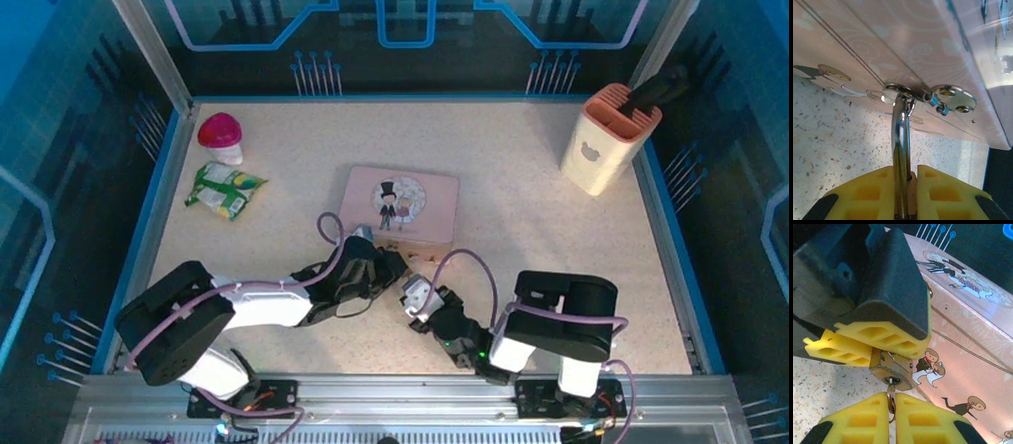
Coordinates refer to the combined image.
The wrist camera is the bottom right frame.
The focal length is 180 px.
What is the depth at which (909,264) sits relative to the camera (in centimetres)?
7.8

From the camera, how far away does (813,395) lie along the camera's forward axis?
131 millimetres

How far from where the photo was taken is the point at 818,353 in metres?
0.082

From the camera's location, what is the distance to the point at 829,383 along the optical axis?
14.3 centimetres

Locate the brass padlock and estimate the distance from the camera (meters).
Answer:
[891, 370], 0.089 meters

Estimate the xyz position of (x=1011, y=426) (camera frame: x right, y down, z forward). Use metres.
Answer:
(0.079, 0.067, 0.135)

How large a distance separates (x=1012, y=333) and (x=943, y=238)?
1.821 feet

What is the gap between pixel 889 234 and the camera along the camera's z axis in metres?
0.081

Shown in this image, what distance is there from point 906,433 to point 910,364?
0.164 ft

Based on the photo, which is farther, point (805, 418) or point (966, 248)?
point (966, 248)

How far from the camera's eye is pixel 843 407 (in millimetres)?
134

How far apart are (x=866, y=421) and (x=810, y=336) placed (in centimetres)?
4.1

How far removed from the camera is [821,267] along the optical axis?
42 mm

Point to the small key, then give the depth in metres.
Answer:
(891, 395), 0.086 metres

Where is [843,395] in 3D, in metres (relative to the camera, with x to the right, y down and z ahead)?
(-0.048, 0.049, 0.141)

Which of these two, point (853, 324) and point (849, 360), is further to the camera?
point (849, 360)

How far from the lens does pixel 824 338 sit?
72 millimetres

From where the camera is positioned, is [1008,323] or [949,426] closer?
[949,426]

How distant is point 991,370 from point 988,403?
2.9cm
